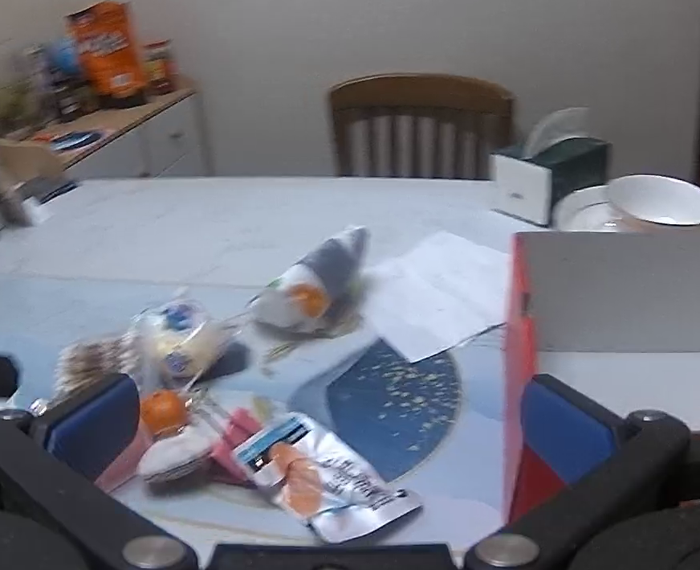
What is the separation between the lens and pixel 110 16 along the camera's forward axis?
119.7 centimetres

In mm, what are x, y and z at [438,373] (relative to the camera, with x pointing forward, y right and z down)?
(471, 71, 71)

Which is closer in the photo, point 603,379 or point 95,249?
point 603,379

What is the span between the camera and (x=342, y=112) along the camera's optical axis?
1414 millimetres

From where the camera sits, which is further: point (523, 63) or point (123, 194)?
point (523, 63)

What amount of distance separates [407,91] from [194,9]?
58.4 centimetres

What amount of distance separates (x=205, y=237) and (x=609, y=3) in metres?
1.093

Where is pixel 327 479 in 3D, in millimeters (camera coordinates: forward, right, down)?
(363, -14, 122)

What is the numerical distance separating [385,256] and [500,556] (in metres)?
0.593

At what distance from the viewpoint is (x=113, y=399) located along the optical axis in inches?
4.50

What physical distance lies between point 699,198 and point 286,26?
1.128m

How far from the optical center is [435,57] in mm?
1342

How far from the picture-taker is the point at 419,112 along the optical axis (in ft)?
4.577

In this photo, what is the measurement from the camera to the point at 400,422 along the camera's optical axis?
425mm

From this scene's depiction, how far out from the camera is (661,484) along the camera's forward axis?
7.7 cm

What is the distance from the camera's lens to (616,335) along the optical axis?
0.456 metres

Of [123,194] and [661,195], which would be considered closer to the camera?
[661,195]

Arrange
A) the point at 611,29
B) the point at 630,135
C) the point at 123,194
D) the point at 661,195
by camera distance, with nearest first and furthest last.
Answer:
1. the point at 661,195
2. the point at 123,194
3. the point at 611,29
4. the point at 630,135

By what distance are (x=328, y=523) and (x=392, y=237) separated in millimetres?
402

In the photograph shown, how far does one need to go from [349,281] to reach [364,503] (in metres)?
0.239

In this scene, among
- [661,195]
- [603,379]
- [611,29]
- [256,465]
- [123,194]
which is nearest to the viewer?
[256,465]

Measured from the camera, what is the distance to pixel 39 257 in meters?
0.705

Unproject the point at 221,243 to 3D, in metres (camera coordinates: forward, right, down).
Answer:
(0.702, -0.153, -0.049)
